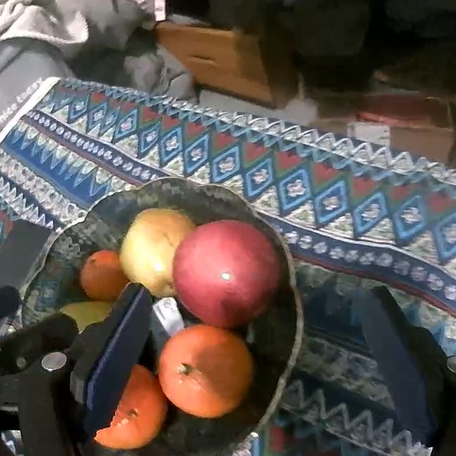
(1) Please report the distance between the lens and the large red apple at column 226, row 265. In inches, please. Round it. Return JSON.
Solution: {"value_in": 8}
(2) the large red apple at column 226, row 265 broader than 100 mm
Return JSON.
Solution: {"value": false}
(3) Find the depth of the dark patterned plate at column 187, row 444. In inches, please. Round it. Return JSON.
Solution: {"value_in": 8}
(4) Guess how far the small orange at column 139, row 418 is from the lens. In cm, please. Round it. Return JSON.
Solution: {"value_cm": 20}
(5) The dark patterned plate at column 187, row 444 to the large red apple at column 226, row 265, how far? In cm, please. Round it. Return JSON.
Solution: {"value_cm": 14}
